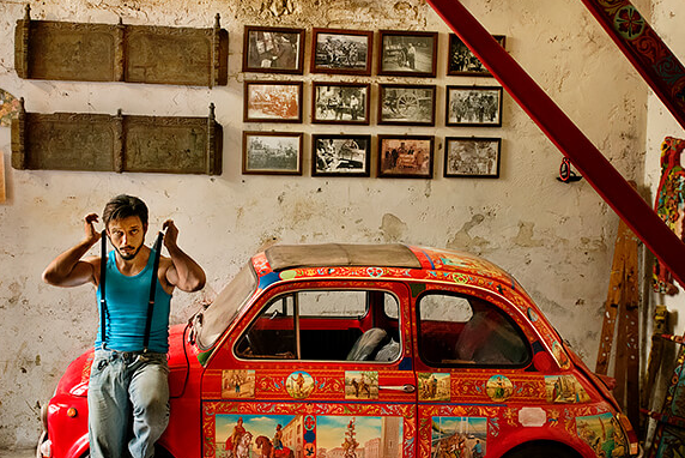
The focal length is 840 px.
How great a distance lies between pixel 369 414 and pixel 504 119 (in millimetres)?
3075

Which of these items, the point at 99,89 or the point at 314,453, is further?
the point at 99,89

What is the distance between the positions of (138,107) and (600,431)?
12.8 feet

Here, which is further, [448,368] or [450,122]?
[450,122]

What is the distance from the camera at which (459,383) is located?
4604mm

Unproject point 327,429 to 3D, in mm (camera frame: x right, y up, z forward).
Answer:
(-84, -1082, 4475)

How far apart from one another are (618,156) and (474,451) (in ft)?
10.8

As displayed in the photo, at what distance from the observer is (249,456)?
443 cm

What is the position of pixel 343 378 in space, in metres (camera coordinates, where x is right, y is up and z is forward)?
(0.00, -0.81, 4.51)

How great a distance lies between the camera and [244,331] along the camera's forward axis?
4516 millimetres

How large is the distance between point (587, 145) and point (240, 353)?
2.17 m

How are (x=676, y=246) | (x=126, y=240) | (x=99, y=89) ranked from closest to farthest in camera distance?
(x=676, y=246) < (x=126, y=240) < (x=99, y=89)

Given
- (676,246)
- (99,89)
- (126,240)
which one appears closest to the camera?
(676,246)

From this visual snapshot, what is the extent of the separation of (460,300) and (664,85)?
155 inches

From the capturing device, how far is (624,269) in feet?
22.0

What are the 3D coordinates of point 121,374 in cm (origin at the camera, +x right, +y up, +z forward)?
(-114, -75, 422)

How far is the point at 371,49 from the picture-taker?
6.51 metres

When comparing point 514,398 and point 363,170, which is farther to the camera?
point 363,170

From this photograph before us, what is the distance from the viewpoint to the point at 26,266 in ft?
20.2

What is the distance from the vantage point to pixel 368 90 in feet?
21.4

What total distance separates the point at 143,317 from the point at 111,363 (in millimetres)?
292

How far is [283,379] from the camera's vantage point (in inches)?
176

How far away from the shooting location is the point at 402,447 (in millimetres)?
4532
